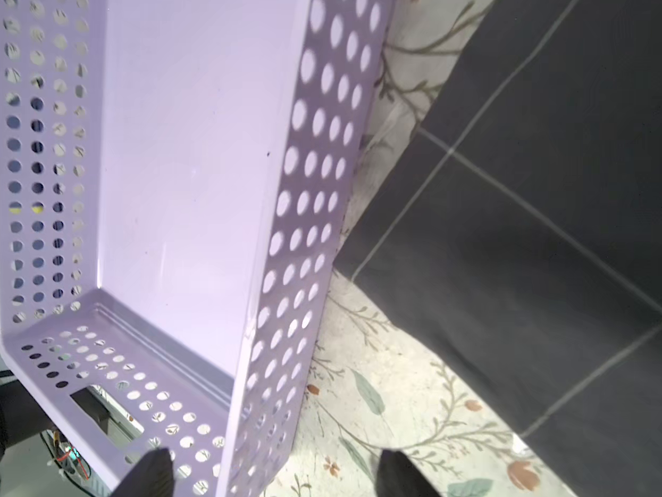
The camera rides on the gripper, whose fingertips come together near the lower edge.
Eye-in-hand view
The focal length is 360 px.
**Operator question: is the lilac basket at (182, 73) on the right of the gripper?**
Nope

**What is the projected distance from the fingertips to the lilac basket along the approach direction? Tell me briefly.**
0.221 m from the fingertips.

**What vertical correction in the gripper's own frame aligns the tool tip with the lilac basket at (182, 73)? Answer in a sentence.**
Move the gripper 0.089 m up.

